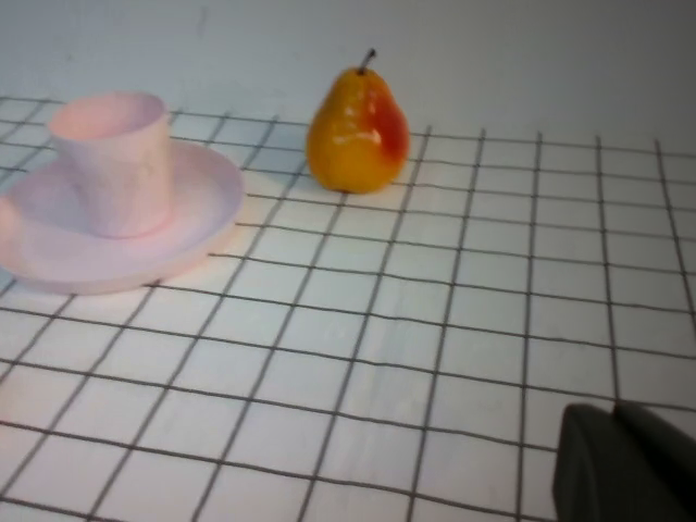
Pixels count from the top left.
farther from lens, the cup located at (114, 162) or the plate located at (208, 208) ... the plate
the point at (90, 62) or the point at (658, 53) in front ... the point at (658, 53)
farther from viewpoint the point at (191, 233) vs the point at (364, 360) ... the point at (191, 233)
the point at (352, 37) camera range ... 21.9 inches
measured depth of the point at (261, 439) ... 13.3 inches
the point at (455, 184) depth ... 20.4 inches
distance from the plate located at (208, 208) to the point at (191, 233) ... 1.2 inches
